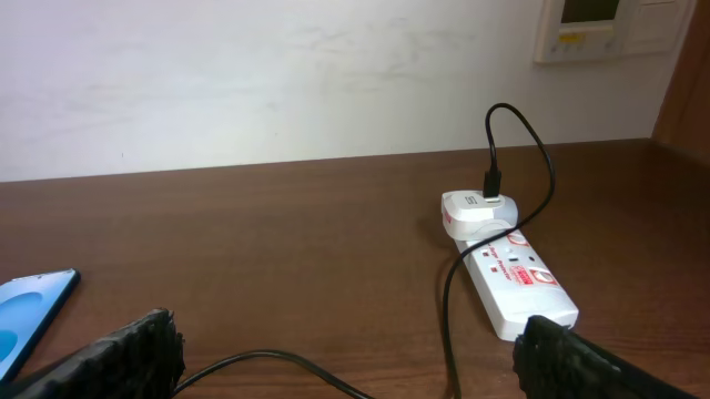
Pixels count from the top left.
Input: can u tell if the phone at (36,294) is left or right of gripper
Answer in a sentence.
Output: For the phone at (36,294), it's left.
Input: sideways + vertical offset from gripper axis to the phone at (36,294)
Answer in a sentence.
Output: Move 31.2 cm to the left and 16.0 cm down.
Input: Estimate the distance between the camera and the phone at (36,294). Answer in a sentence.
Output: It's about 35.1 cm away.
